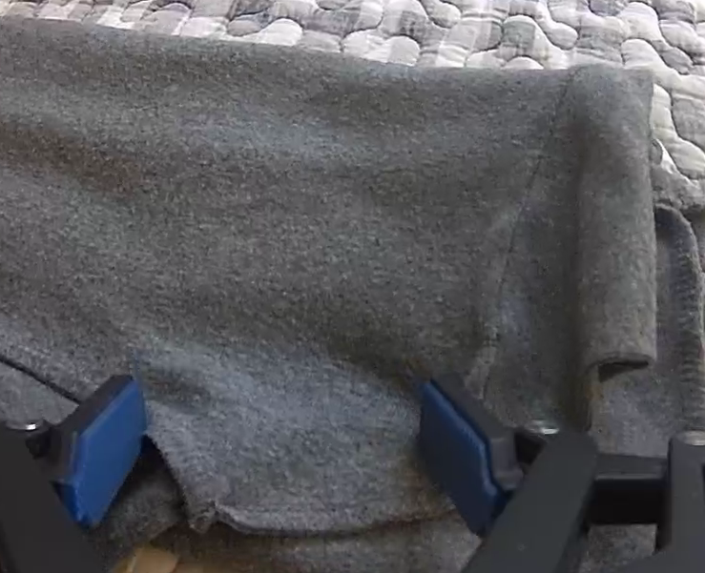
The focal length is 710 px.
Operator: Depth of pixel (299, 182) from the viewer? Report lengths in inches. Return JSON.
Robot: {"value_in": 7.9}
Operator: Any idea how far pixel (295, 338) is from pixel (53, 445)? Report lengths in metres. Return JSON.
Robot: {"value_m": 0.092}
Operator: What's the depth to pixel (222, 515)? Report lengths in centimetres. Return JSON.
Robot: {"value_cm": 13.5}
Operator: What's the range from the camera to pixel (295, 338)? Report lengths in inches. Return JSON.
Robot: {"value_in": 7.1}
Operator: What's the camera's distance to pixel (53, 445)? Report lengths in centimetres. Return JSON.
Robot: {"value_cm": 9.3}
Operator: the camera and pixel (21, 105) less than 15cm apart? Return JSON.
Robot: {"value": false}
